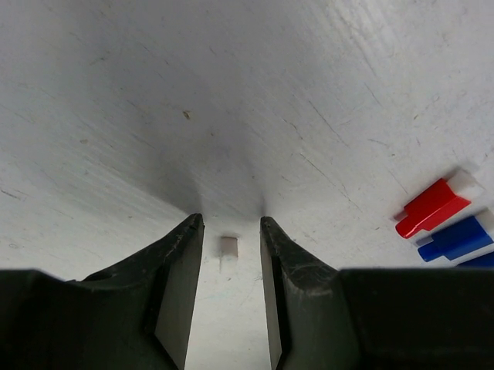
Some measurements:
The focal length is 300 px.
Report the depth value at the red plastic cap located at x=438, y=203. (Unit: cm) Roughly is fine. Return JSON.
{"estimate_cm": 14}
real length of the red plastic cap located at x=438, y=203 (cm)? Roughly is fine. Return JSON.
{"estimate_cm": 3}
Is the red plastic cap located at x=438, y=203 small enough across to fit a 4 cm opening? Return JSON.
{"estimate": true}
